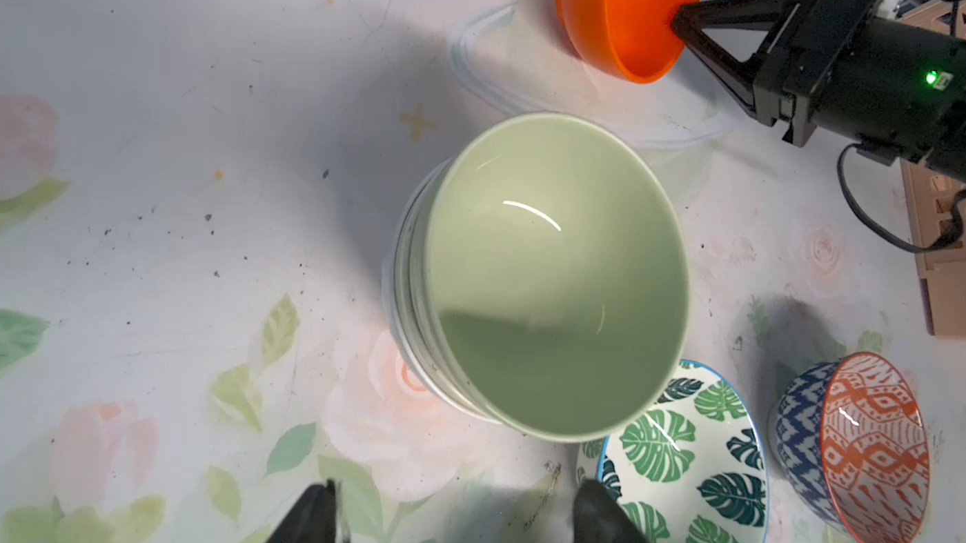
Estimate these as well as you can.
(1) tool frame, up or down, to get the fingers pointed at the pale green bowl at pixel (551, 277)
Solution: down
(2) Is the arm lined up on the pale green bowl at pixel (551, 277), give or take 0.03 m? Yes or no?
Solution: no
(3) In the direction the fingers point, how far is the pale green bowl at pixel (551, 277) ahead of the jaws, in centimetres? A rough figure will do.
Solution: 13 cm
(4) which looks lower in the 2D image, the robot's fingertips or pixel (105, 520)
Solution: pixel (105, 520)
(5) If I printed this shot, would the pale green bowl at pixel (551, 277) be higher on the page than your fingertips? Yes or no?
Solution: yes
